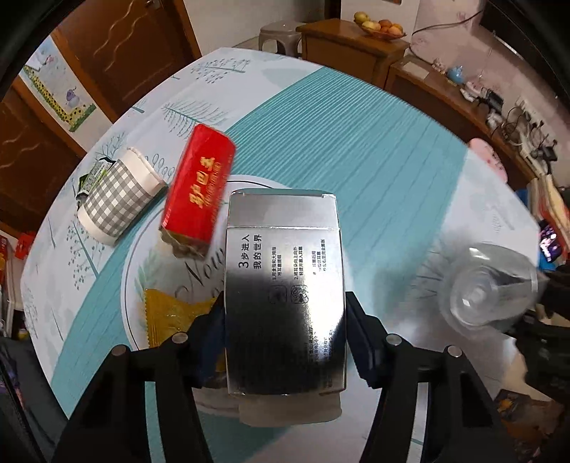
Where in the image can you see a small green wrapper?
(93, 176)

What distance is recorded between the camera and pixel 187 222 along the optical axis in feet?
0.440

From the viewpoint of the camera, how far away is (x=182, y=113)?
0.232 meters

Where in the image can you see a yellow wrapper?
(171,313)

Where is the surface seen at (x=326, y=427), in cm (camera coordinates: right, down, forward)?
(3.2, 14.2, 11.9)

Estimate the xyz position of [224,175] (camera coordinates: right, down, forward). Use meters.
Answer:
(-0.047, -0.052, 0.165)

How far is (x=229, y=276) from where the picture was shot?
10.4 centimetres

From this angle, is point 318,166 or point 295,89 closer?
point 318,166

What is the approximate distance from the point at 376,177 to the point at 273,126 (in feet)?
0.381

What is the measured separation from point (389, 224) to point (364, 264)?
0.136 ft

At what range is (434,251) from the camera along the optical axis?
154 millimetres

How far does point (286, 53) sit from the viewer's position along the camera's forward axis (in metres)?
0.983

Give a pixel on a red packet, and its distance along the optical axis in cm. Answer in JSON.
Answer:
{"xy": [197, 192], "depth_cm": 14.1}

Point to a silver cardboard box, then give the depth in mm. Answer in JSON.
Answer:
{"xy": [285, 285], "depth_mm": 105}

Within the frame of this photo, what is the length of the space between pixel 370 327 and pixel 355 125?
20.1 centimetres

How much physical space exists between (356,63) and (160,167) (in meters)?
1.080

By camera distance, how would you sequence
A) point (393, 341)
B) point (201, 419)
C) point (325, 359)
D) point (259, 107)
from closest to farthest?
point (393, 341) → point (325, 359) → point (201, 419) → point (259, 107)

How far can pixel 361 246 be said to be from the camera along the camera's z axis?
0.528 feet

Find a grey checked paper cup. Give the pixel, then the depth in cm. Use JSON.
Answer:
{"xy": [118, 197], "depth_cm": 14.5}

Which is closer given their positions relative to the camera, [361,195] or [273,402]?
[273,402]

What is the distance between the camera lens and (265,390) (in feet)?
0.294

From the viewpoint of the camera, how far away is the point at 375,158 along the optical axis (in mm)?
186
